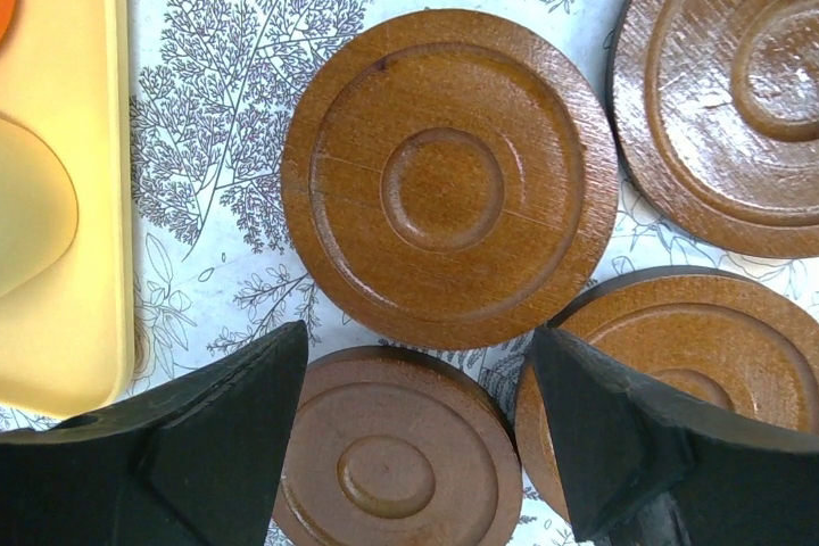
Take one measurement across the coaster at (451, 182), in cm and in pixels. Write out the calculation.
Physical span ≈ 10.7 cm
Edge pixels: (282, 179), (617, 179)
Apparent span = 617 − 282 = 335 px
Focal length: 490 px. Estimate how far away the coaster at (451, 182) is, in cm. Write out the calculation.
Distance = focal length × physical span / apparent span = 490 × 10.7 / 335 = 15.7 cm
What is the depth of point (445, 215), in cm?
16.6
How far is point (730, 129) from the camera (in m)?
0.14
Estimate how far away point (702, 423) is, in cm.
7.4
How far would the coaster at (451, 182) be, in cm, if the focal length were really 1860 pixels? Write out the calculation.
Distance = focal length × physical span / apparent span = 1860 × 10.7 / 335 = 59.4 cm
